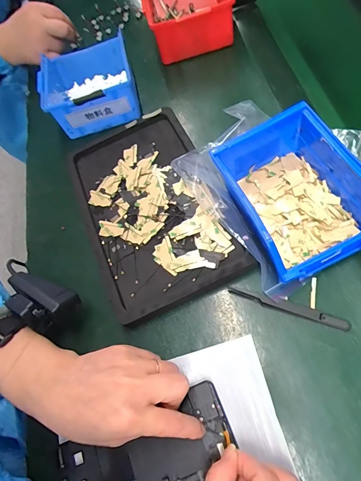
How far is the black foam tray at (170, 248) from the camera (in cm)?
38.6
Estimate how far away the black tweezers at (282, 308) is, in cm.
30.0
